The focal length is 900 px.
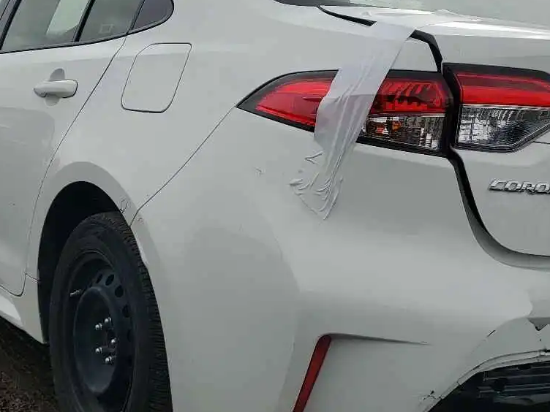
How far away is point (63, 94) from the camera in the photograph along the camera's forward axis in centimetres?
283

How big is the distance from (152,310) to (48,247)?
0.70 metres

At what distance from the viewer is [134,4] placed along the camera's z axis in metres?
2.78

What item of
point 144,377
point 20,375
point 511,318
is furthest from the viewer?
point 20,375

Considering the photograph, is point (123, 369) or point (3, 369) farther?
point (3, 369)

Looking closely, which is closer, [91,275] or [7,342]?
[91,275]

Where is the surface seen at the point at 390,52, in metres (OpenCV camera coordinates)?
(0.25, -0.33, 1.97)

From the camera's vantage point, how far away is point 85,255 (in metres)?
2.67

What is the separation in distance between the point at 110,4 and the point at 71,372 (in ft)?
3.85

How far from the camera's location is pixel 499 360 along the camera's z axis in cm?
191

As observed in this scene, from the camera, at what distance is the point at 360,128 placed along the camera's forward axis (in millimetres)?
1943

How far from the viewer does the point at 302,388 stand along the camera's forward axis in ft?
6.61

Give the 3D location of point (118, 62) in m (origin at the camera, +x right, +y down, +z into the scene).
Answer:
(-0.45, -0.41, 2.65)

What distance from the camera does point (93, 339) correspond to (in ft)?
8.92

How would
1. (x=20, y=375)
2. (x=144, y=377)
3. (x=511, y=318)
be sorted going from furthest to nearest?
(x=20, y=375) > (x=144, y=377) > (x=511, y=318)

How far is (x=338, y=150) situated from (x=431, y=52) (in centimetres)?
29

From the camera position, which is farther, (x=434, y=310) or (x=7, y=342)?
(x=7, y=342)

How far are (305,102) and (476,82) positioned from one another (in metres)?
0.38

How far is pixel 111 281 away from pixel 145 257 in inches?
12.3

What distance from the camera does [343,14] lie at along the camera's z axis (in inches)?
86.0

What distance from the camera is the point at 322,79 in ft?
6.67

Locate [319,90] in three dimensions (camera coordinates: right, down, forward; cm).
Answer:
(10, -25, 202)

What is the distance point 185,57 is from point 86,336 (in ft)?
3.06
